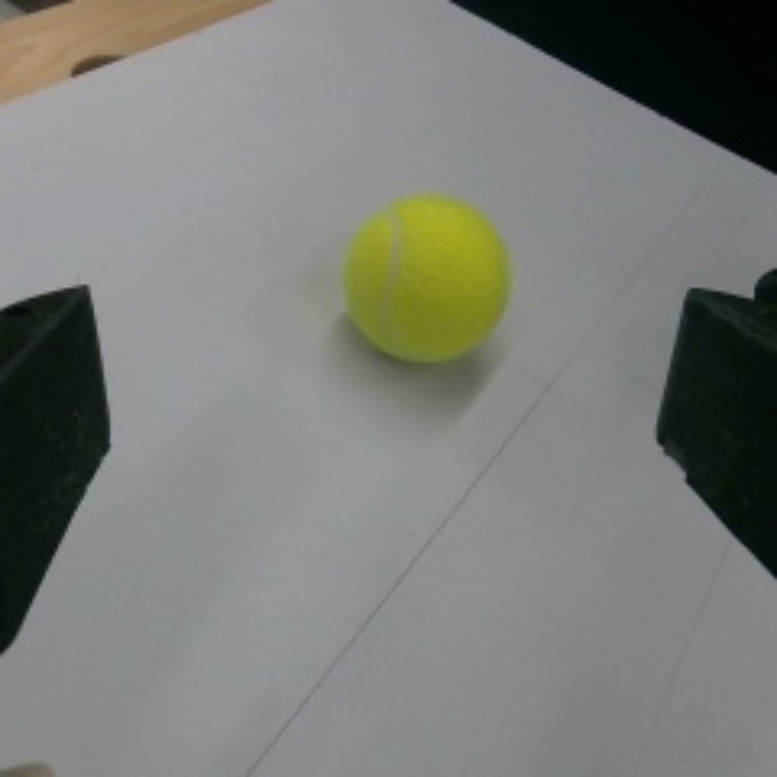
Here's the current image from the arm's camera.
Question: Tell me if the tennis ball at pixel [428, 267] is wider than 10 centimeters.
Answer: No.

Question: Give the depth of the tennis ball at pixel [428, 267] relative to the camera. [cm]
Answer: 25.6

